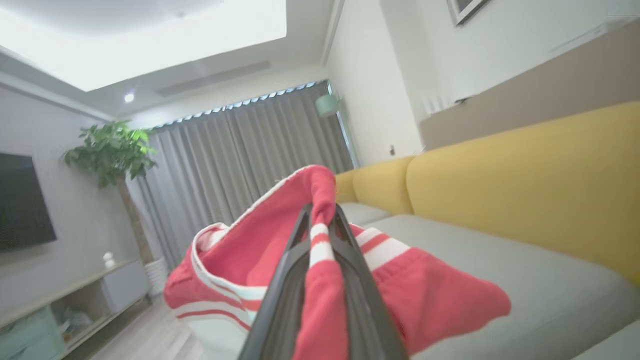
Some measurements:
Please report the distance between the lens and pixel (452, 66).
161.6 cm.
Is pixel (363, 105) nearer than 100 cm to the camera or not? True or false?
False.
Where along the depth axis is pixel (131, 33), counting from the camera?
202.5 cm.
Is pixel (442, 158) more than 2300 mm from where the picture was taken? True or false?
False.
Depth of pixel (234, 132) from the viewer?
344.7 cm.
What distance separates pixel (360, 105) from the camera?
267.5 cm.
